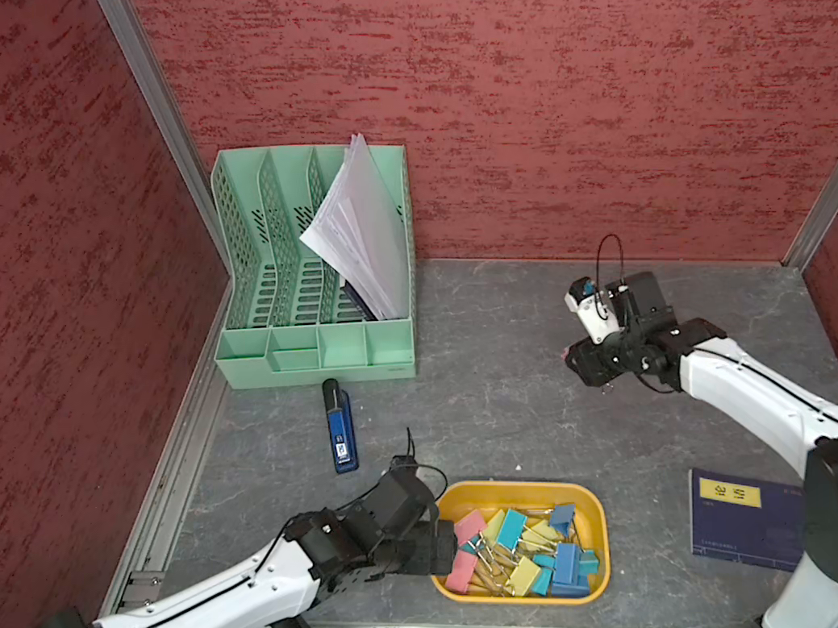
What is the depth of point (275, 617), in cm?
54.9
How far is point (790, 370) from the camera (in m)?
1.073
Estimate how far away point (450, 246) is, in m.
1.245
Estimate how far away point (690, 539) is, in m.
0.868
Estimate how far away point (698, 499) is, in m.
0.900
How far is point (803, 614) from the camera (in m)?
0.598
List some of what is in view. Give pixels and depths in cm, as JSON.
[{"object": "pale yellow binder clip", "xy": [539, 538], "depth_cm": 84.7}, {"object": "yellow binder clip", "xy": [521, 579], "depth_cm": 80.4}, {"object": "green file organizer", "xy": [284, 298], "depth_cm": 111.1}, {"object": "blue black stapler", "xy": [339, 407], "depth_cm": 97.8}, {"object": "white paper stack", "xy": [360, 227], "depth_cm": 95.6}]
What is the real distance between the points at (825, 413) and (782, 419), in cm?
3.5
